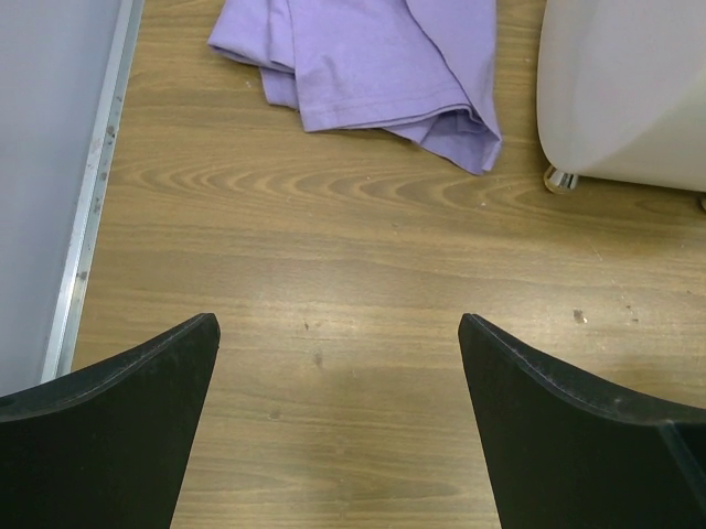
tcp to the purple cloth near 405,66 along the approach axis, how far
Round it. Around 23 cm.
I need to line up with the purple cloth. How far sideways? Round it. Right 4 cm.
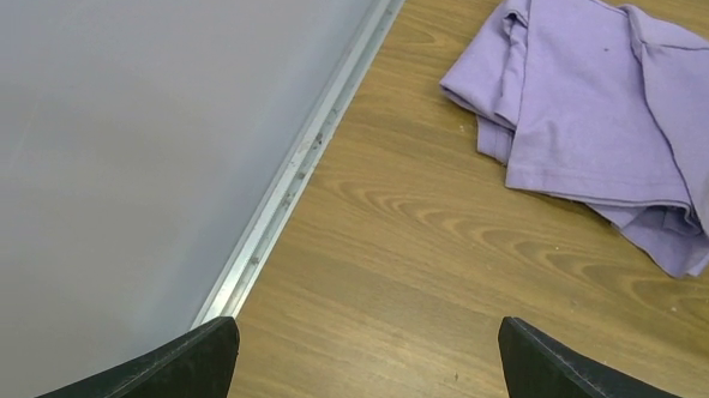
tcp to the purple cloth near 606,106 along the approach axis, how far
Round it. Around 23 cm.
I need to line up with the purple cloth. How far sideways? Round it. Right 17 cm.
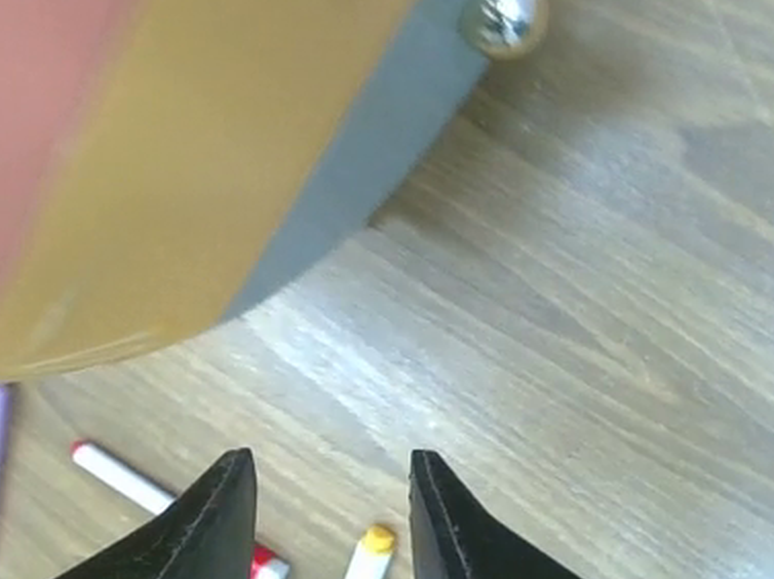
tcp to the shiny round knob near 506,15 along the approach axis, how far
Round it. Around 12 cm.
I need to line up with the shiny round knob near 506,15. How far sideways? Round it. Right 4 cm.
